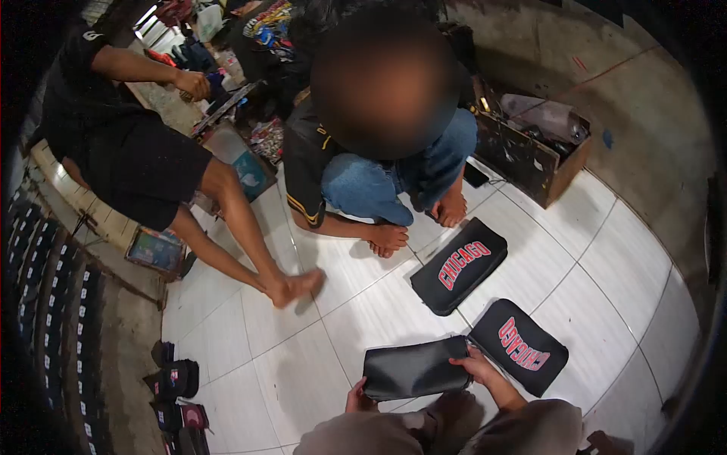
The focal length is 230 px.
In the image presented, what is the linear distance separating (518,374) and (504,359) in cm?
6.1

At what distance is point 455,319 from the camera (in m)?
0.603

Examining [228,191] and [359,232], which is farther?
[359,232]

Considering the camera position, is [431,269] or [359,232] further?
[359,232]

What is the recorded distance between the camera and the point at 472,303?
603mm

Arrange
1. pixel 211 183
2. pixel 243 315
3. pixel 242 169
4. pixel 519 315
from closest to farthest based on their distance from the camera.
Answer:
pixel 519 315, pixel 211 183, pixel 243 315, pixel 242 169

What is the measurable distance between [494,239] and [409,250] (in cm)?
28.6

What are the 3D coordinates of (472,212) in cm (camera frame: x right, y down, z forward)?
(36.5, -6.7, 75.0)

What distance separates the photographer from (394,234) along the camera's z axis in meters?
0.795

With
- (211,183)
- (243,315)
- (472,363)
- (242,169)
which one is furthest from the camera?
(242,169)

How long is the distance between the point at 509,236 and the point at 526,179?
222 mm

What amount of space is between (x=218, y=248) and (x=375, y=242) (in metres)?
0.540

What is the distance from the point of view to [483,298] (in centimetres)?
59.6

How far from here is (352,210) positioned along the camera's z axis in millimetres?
505

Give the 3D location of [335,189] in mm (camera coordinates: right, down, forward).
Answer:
(-63, -85, 458)

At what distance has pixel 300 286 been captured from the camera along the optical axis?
0.770 meters

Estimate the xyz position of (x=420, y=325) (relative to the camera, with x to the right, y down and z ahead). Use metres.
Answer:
(0.155, 0.275, 0.636)

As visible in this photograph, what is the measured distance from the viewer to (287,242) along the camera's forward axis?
3.461 ft

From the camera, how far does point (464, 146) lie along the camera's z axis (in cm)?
46.3

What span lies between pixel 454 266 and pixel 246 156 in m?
1.324

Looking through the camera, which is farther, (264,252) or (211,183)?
(264,252)

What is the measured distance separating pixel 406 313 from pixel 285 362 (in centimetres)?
49.7

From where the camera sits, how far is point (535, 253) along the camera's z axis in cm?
57.2
